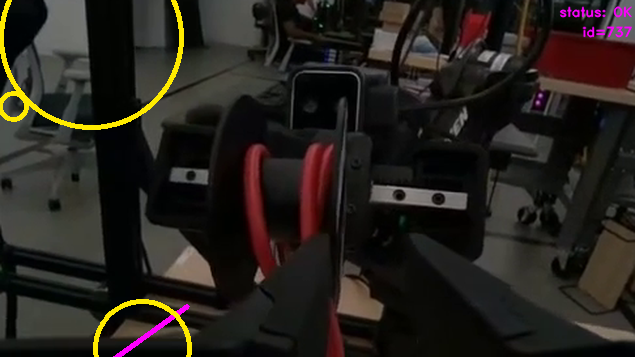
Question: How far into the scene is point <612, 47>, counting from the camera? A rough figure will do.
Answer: 6 feet.

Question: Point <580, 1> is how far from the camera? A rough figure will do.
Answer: 16 feet.

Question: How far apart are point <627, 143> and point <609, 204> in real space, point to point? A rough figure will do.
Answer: 1 foot.

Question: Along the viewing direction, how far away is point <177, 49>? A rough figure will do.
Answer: 20 feet.

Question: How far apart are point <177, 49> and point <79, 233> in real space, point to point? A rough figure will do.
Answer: 15 feet.

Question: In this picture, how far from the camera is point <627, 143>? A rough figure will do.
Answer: 6 feet.

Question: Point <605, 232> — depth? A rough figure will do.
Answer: 7 feet.

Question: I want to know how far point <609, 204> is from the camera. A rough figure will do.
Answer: 7 feet.

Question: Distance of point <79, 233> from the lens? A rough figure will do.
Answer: 7 feet.

